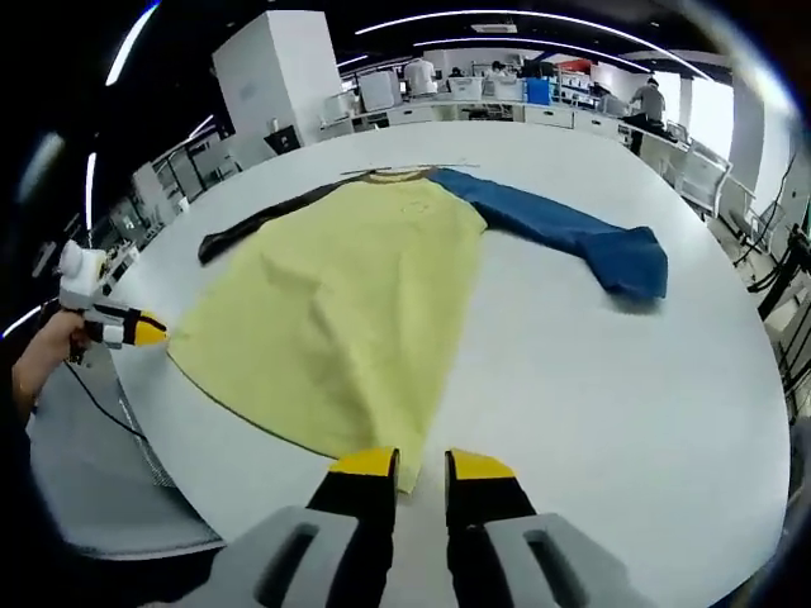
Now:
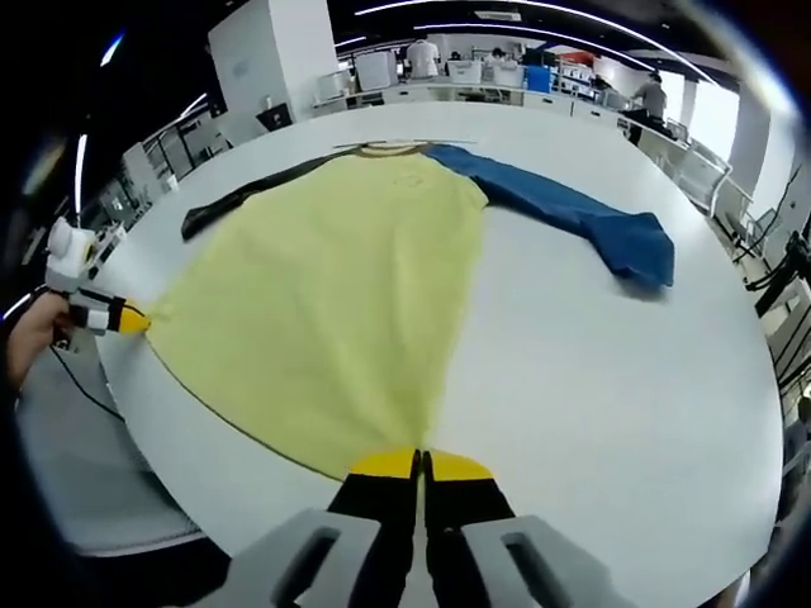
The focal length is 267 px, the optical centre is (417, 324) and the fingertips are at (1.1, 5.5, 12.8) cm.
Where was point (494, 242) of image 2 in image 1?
[493, 264]
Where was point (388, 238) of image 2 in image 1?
[395, 261]
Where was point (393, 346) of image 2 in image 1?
[399, 360]
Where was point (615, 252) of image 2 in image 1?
[607, 269]
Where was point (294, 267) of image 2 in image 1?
[309, 288]
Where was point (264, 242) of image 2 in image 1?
[281, 269]
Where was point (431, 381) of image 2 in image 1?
[432, 391]
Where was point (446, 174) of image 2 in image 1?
[449, 199]
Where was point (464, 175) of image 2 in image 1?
[465, 200]
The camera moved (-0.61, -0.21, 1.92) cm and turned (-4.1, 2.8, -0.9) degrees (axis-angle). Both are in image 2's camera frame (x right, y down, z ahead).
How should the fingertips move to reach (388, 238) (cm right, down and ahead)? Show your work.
Match in image 1: (395, 261)
Lens distortion: small
Without the rotation = (395, 261) rotated by (4.1, -2.8, 0.9) degrees = (382, 240)
Parallax in x = 382 − 388 = -6 px, too small to triangulate
Estimated depth ≈ 20.5 cm
Right of the camera ≈ -2.3 cm
Down from the camera ≈ -6.9 cm
From the fingertips = (right, down, depth) − fingertips = (-2.3, -6.9, 20.5) − (1.1, 5.5, 12.8) = (-3.4, -12.4, 7.7) cm
Between the fingers? no
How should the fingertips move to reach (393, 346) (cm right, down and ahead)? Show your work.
Match in image 1: (399, 360)
Lens distortion: small
Without the rotation = (399, 360) rotated by (4.1, -2.8, 0.9) degrees = (386, 340)
Parallax in x = 386 − 393 = -7 px, too small to triangulate
Estimated depth ≈ 14.7 cm
Right of the camera = (x − centre x) × depth ÷ focal length = (393 − 417) × 14.7 ÷ 267 = -1.3 cm
Down from the camera = (y − centre y) × depth ÷ focal length = (346 − 324) × 14.7 ÷ 267 = 1.2 cm
From the fingertips = (right, down, depth) − fingertips = (-1.3, 1.2, 14.7) − (1.1, 5.5, 12.8) = (-2.4, -4.3, 1.9) cm
Between the fingers? no
